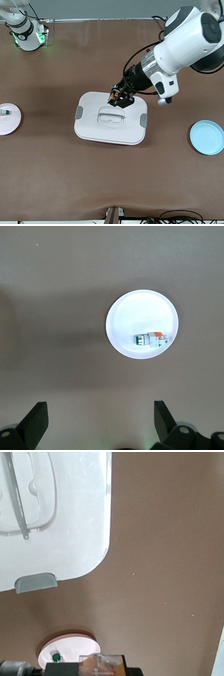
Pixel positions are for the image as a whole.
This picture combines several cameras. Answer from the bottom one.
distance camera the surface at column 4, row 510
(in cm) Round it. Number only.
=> 35
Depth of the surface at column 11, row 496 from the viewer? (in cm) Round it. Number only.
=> 35
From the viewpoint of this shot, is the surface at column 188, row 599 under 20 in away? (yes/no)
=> No
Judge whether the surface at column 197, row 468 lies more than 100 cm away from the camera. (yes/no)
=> No
